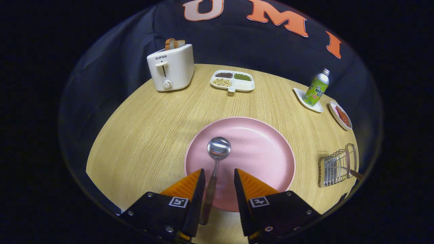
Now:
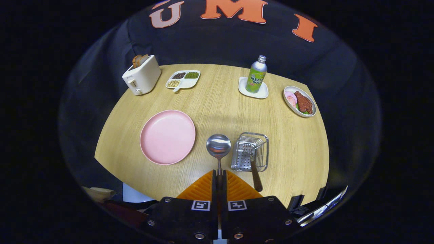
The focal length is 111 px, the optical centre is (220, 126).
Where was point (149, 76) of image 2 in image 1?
[187, 65]
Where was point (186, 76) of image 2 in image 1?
[237, 77]
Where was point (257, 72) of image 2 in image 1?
[324, 84]
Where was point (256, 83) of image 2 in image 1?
[319, 95]
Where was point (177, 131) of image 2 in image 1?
[256, 152]
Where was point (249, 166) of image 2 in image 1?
[331, 180]
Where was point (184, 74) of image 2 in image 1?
[231, 74]
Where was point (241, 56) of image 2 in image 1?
[283, 65]
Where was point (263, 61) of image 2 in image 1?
[327, 74]
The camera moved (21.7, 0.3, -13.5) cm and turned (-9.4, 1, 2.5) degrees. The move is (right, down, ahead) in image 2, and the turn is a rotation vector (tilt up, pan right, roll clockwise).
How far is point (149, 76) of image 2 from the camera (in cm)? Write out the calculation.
In image 1: (187, 65)
Lens distortion: too large to triangulate
Depth by eye: about 40.0 cm
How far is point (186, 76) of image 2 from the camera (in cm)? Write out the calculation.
In image 1: (237, 77)
Lens distortion: too large to triangulate
Depth by eye: about 49.1 cm
